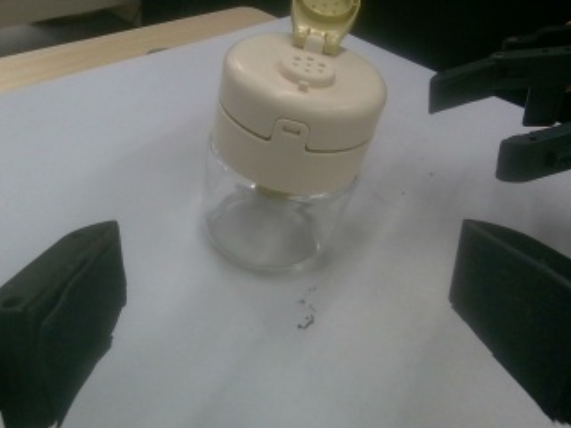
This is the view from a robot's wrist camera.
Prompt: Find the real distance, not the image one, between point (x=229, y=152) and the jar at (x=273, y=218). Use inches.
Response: The distance is about 1.6 inches.

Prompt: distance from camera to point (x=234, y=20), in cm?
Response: 58.0 centimetres from the camera.

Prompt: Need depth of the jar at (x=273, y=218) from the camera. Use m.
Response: Roughly 0.199 metres from the viewpoint.

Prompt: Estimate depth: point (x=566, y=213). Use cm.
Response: About 35.7 centimetres from the camera.

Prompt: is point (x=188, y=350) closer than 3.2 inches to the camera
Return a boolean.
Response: False

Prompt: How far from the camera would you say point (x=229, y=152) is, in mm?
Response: Approximately 182 millimetres.

